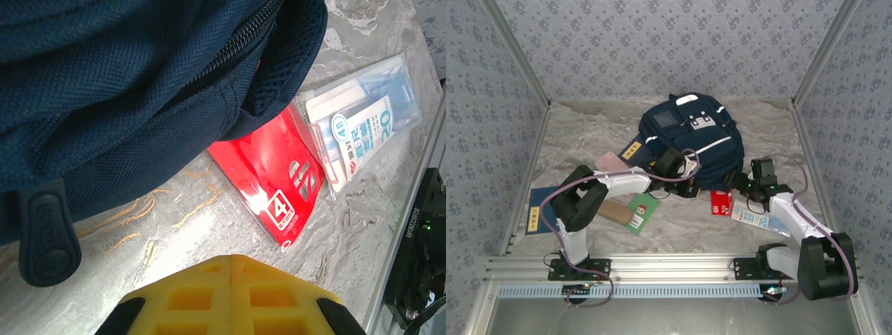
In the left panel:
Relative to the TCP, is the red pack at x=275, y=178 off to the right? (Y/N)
Y
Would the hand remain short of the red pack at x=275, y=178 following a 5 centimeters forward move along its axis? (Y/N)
Y
